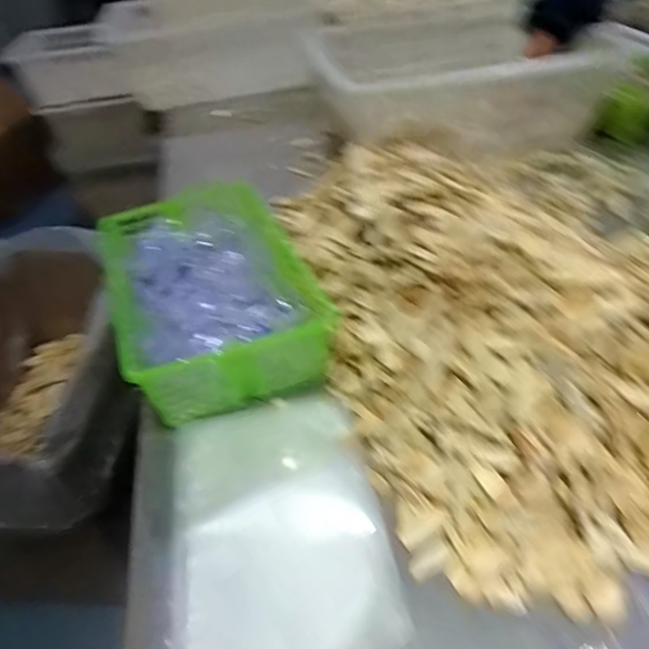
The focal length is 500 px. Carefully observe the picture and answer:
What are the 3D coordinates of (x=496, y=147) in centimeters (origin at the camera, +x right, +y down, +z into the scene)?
(30.7, -31.5, 89.6)

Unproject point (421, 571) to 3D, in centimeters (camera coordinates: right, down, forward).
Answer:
(8.1, 20.8, 42.3)

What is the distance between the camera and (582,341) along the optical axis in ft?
1.445

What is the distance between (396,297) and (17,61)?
6.893 ft

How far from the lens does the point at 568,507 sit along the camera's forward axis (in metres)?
0.432

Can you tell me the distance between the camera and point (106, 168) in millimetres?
2201

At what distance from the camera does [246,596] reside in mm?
409

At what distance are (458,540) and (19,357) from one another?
4.186 ft

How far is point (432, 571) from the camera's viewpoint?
0.422 meters

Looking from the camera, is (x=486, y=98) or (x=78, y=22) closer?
(x=486, y=98)

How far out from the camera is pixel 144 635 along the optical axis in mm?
394

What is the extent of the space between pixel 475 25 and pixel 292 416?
930 millimetres

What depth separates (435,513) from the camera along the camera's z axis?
451mm

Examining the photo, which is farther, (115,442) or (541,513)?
(115,442)

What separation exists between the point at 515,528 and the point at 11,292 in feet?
3.803

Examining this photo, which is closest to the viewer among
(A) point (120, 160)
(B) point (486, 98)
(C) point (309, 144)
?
(B) point (486, 98)

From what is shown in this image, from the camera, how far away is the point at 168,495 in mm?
491

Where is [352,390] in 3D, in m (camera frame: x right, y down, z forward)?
(0.032, 0.076, 0.576)

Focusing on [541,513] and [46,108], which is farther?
[46,108]

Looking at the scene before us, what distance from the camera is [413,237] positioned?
1.790 feet

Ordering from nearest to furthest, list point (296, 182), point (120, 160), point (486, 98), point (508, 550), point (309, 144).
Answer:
point (508, 550)
point (486, 98)
point (296, 182)
point (309, 144)
point (120, 160)

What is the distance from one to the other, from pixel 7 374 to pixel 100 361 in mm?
703

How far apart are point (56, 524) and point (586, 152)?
1157mm
